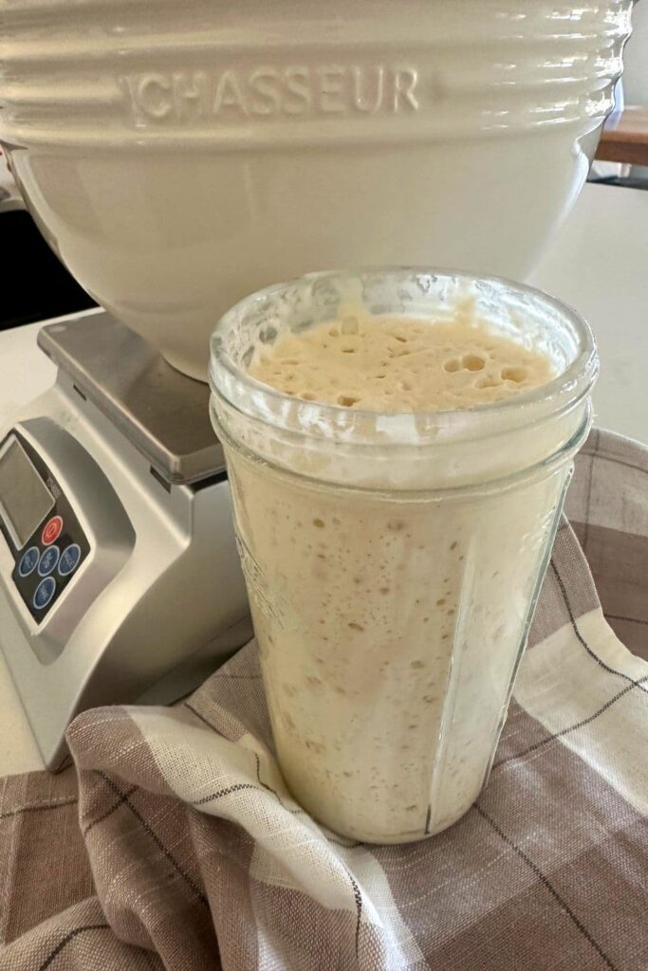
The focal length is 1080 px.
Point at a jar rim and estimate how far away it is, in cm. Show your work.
Pixel: (431, 417)
Opposite edges: (209, 368), (597, 362)
Apparent span = √((597 − 209)² + (368 − 362)²) = 388 px
Real span ≈ 8.4 cm
Distance = focal length × real span ÷ apparent span = 1080 × 8.4 ÷ 388 = 23.4 cm
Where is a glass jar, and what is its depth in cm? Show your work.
Pixel: (397, 549)
Opposite edges: (377, 840), (412, 269)
Apparent span = √((412 − 377)² + (840 − 269)²) = 572 px
Real span ≈ 13.6 cm
Distance = focal length × real span ÷ apparent span = 1080 × 13.6 ÷ 572 = 25.7 cm
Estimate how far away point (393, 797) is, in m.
0.293
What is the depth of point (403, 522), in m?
0.234
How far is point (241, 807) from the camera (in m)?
0.275
